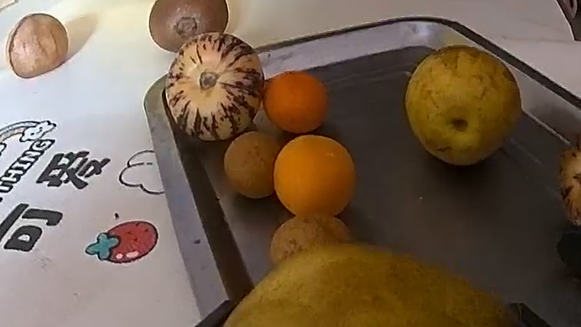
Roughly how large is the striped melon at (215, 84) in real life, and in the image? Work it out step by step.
True size ≈ 5.1 cm
Edges: (190, 135), (238, 39)
Size in pixels = √((238 − 190)² + (135 − 39)²) = 107 px
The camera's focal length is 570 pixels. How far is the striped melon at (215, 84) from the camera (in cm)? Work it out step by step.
Depth = focal length × true size ÷ size in pixels = 570 × 5.1 ÷ 107 = 27.2 cm
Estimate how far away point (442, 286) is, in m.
0.115
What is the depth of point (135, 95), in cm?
32.2
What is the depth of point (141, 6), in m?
0.452
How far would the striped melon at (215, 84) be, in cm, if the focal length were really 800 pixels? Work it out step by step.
Depth = focal length × true size ÷ size in pixels = 800 × 5.1 ÷ 107 = 38.1 cm
